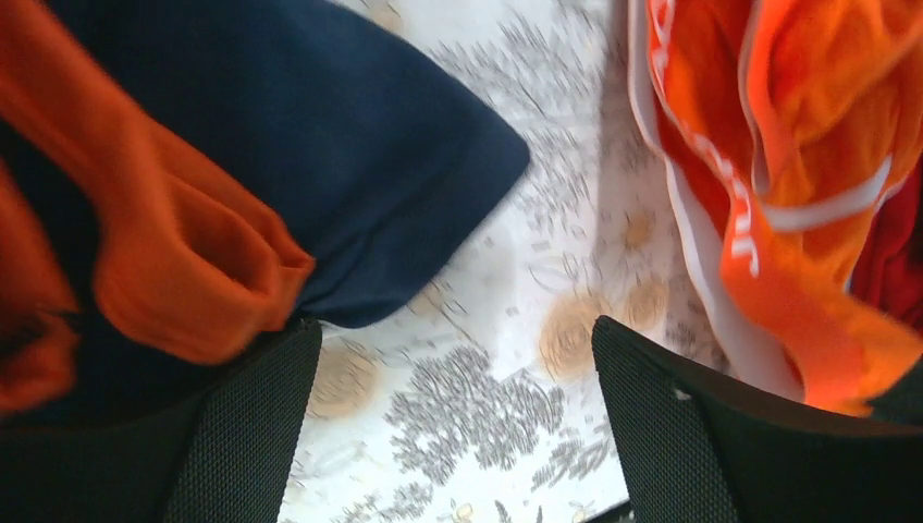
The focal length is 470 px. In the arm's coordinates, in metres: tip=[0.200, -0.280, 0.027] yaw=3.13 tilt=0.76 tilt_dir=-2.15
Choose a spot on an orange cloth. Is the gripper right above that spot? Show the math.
Orange cloth: at (202, 266)
Where the gripper would land: (427, 302)
Error right in the image ≈ -0.067 m
Error up in the image ≈ 0.032 m
Image right, in the arm's axes = (cos(yaw), sin(yaw)) = (cos(3.13), sin(3.13)) = (-1.000, 0.012)
Image up, in the arm's axes = (-sin(yaw), cos(yaw)) = (-0.012, -1.000)
Move = error right × image right + error up × image up = -0.067 × (-1.000, 0.012) + 0.032 × (-0.012, -1.000) = (0.067, -0.033) m
Target = tip + move = (0.200, -0.280) + (0.067, -0.033) = (0.267, -0.313) m
Length of the move = √(0.067² + (-0.033)²) = 0.075 m
Lined up (within 0.02 m)? 0.075 ≥ 0.02, so no
